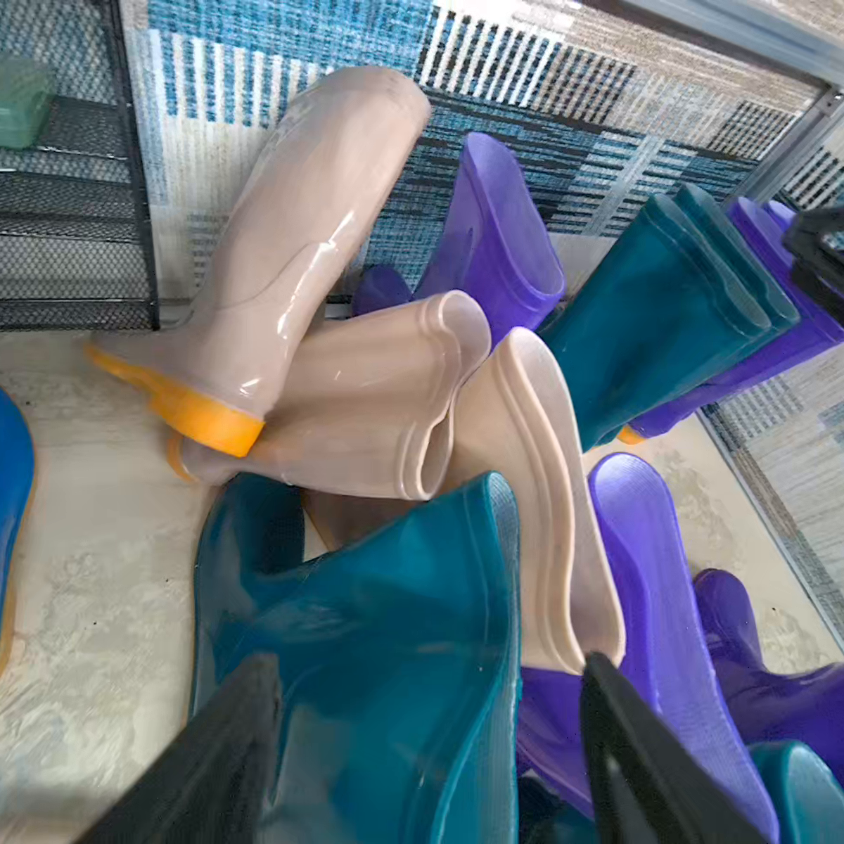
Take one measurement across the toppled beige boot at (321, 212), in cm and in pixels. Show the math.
Real size ≈ 27.1 cm
Opposite edges: (156, 412), (421, 93)
Size in pixels = √((421 − 156)² + (412 − 93)²) = 415 px
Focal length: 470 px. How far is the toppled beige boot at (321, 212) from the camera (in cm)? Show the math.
Distance from the camera = focal length × real size ÷ size in pixels = 470 × 27.1 ÷ 415 = 30.7 cm
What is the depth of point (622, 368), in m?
0.49
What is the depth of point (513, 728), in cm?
18.2
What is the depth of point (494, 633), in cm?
21.4
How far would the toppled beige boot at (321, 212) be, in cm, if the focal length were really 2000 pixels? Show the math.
Distance from the camera = focal length × real size ÷ size in pixels = 2000 × 27.1 ÷ 415 = 130.6 cm
